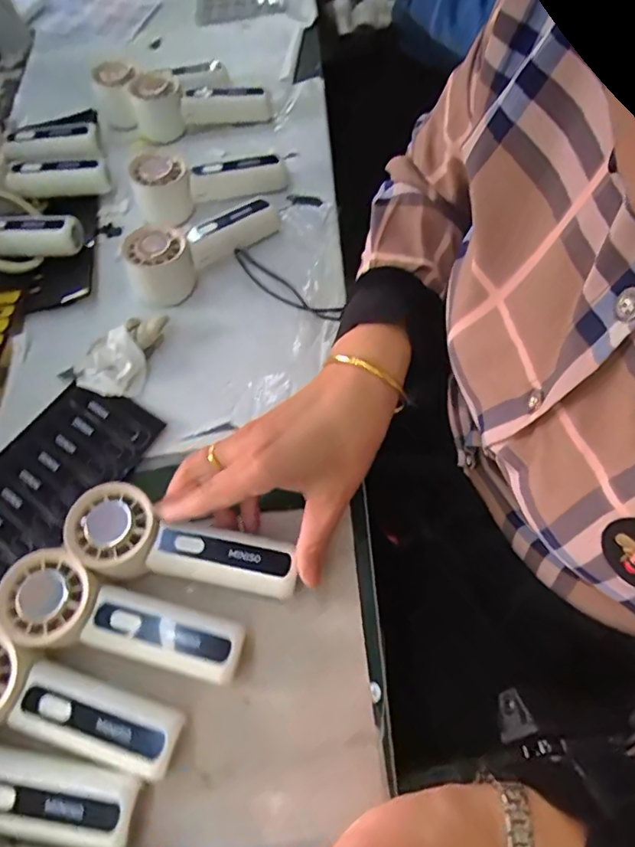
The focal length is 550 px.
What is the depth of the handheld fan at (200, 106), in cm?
62.7
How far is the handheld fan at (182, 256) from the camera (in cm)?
52.1
